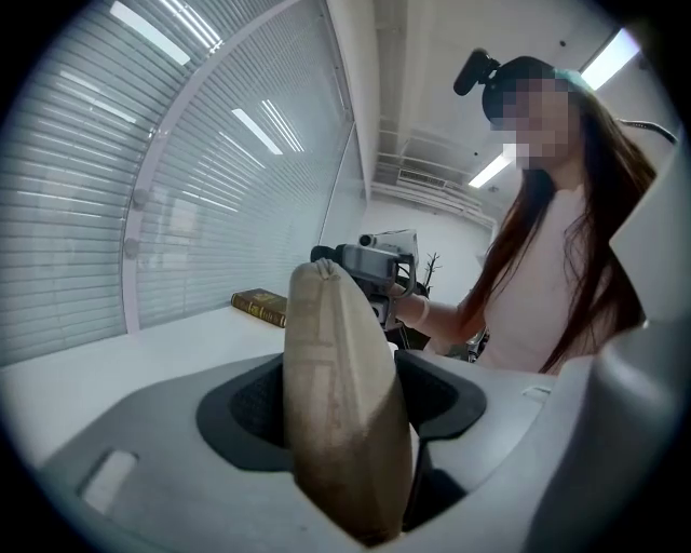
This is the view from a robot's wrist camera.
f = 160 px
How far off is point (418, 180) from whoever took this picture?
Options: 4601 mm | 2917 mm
2917 mm
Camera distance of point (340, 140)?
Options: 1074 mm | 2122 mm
1074 mm
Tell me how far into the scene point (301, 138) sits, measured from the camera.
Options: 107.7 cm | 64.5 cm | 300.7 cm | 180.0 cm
64.5 cm
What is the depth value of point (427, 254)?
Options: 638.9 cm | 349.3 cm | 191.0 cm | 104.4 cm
349.3 cm
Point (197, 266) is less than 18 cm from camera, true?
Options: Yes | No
No
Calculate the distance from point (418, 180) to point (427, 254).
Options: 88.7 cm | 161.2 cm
161.2 cm
